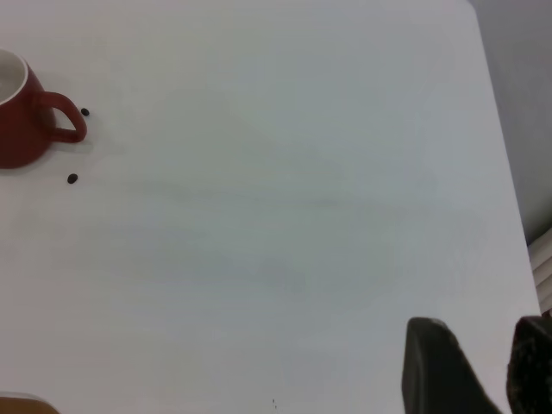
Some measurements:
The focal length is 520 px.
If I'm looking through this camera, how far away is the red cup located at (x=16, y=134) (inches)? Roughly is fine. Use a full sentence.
The red cup located at (x=16, y=134) has a depth from the camera of 19 inches.

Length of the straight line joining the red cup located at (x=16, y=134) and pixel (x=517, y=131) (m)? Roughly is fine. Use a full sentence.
From the red cup located at (x=16, y=134) to pixel (x=517, y=131) it is 0.73 metres.

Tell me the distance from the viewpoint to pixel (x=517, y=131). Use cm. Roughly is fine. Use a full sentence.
Pixel (x=517, y=131) is at a depth of 85 centimetres.

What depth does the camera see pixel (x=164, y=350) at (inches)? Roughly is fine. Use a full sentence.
The z-distance from the camera to pixel (x=164, y=350) is 18 inches.

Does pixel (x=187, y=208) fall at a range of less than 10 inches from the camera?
nope

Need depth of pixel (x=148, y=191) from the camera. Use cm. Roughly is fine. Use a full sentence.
Pixel (x=148, y=191) lies at roughly 53 centimetres from the camera.

